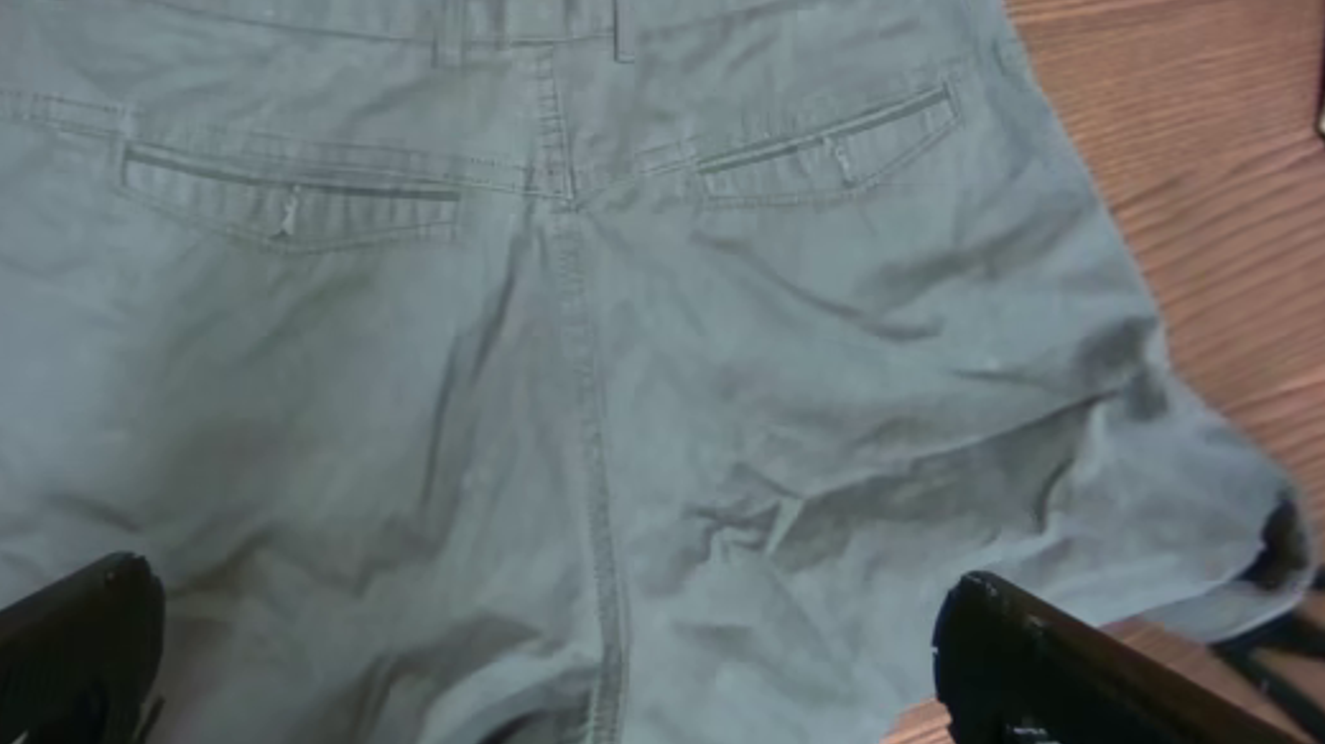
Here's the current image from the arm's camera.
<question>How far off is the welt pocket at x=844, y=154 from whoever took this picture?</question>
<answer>about 0.387 meters</answer>
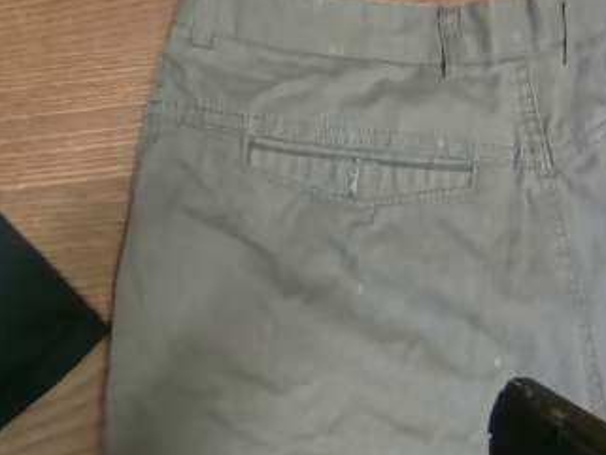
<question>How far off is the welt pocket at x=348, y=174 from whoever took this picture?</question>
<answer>about 0.369 meters</answer>
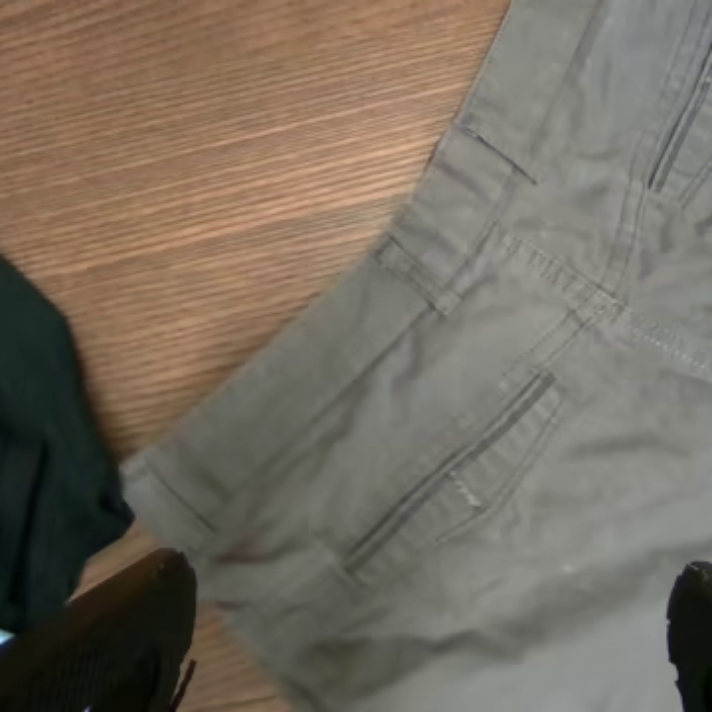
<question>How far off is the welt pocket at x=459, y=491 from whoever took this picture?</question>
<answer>about 0.309 meters</answer>
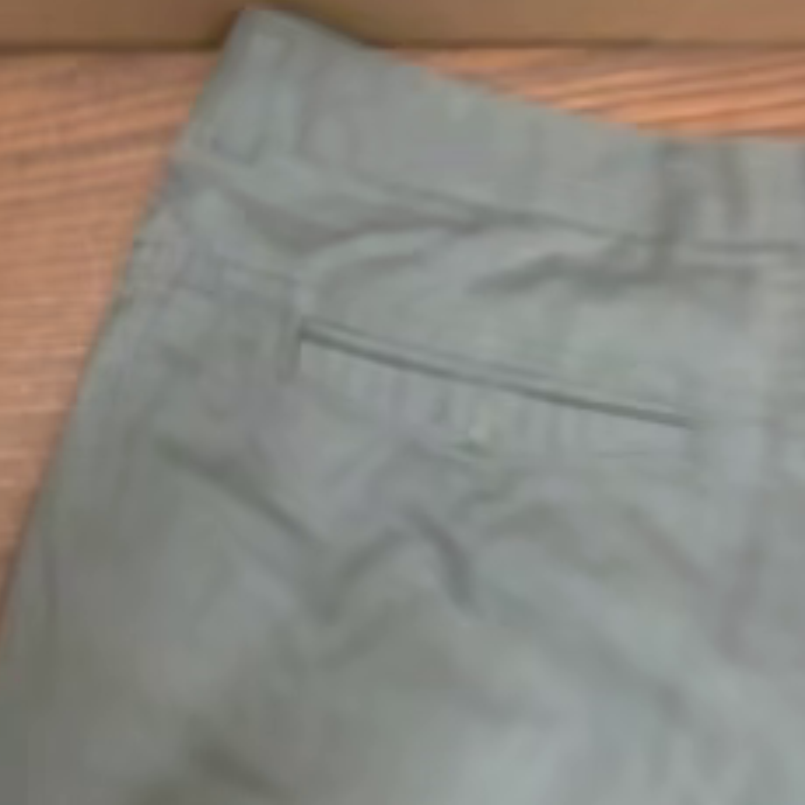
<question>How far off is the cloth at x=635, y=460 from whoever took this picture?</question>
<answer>about 0.381 meters</answer>
